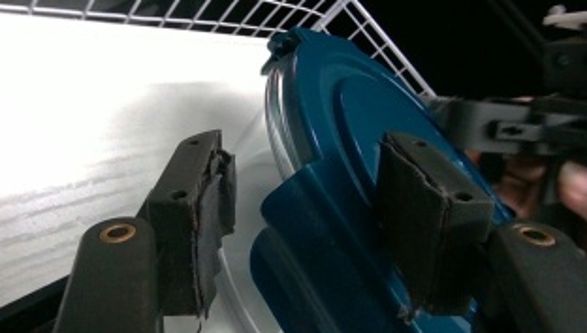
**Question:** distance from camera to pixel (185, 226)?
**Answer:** Roughly 2.9 in.

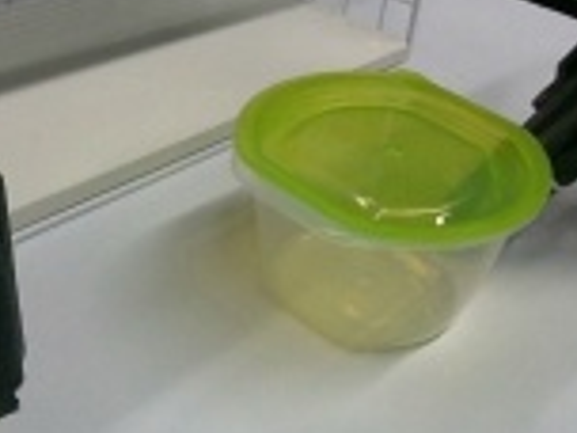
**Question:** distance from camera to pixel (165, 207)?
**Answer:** Roughly 13.2 in.

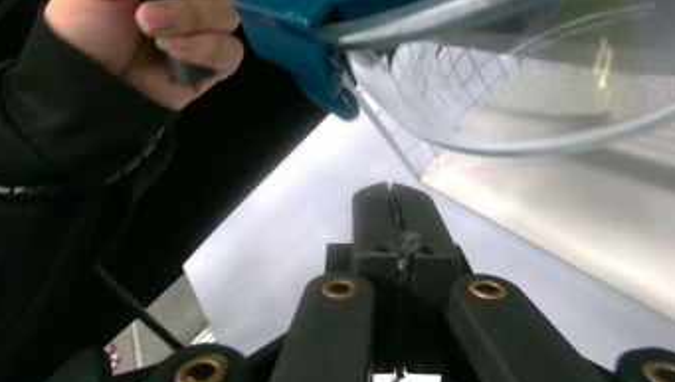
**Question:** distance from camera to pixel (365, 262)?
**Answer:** Roughly 3.1 in.

